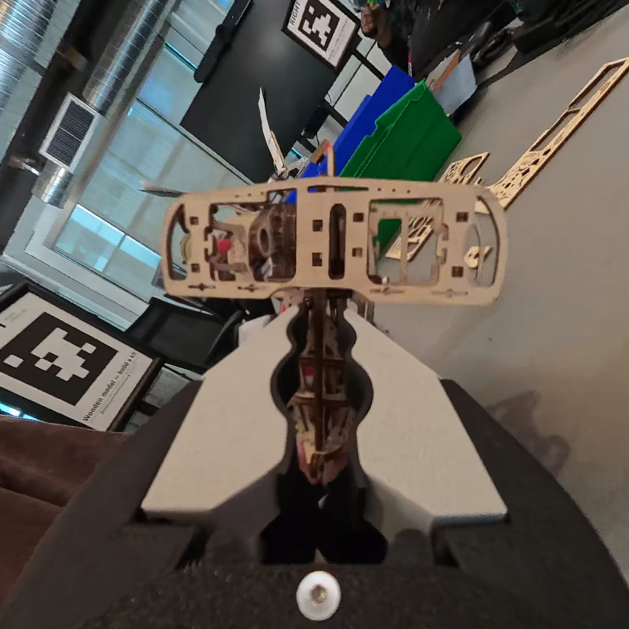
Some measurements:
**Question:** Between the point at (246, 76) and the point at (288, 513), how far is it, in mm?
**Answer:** They're about 4124 mm apart.

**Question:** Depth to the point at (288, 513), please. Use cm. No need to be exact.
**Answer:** The camera is 22 cm from the point at (288, 513).

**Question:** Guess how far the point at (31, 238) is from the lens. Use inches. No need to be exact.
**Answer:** I'd say 183 in.

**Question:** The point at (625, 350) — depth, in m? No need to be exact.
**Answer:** About 0.19 m from the camera.

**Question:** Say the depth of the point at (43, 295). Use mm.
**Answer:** Its depth is about 749 mm.

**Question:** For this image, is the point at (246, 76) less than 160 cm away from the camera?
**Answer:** no

